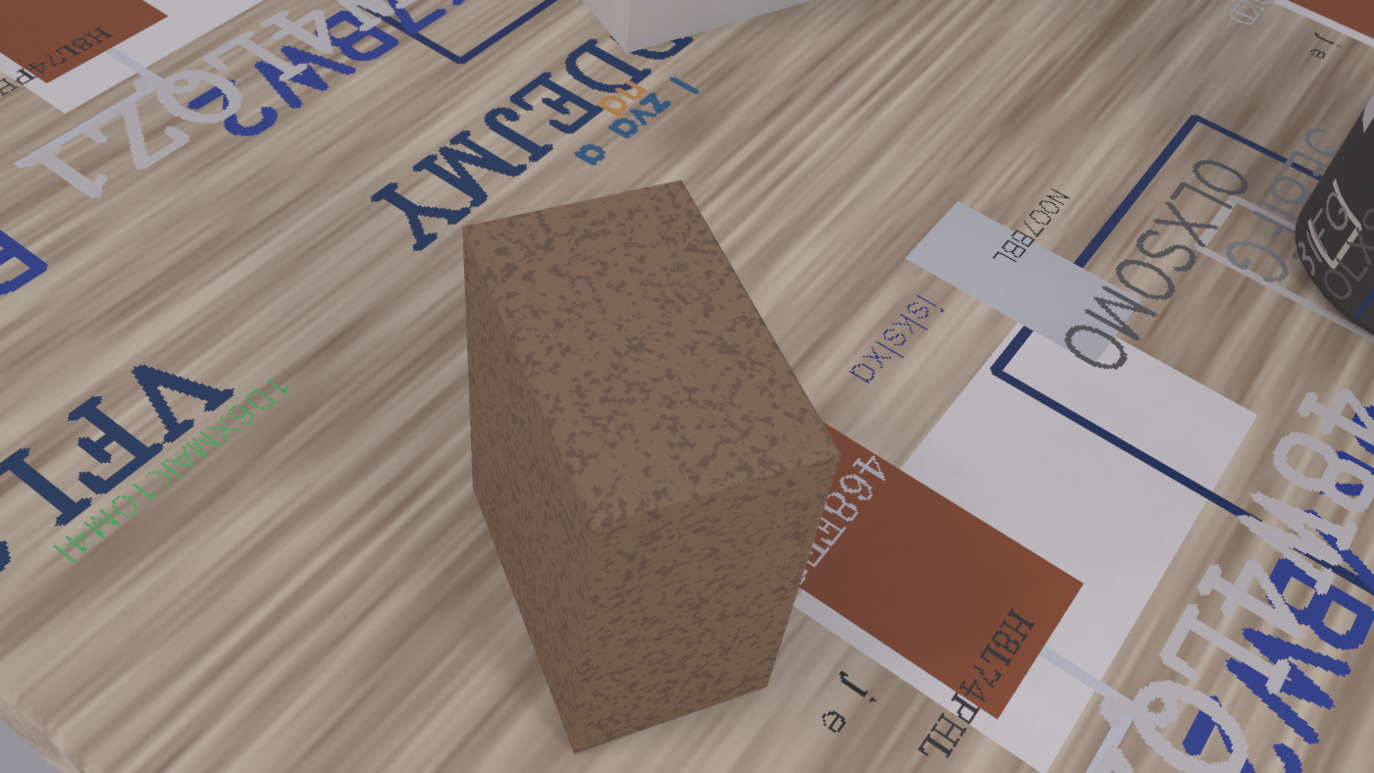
What's the distance to pixel (1215, 406) from the camera position?
A) 13 inches B) 26 inches C) 95 inches D) 49 inches

A

What's the distance to the box near (637, 456) from the camera position?
A) 8 inches B) 16 inches

A

What's the distance to pixel (1353, 246) from the camera position?
A) 8 inches B) 41 inches C) 24 inches D) 14 inches

D

What's the distance to pixel (177, 466) from the camera position?
A) 5 inches B) 12 inches C) 25 inches

B

What's the distance to pixel (616, 338) from the camera position?
A) 14 inches B) 23 inches C) 9 inches

C

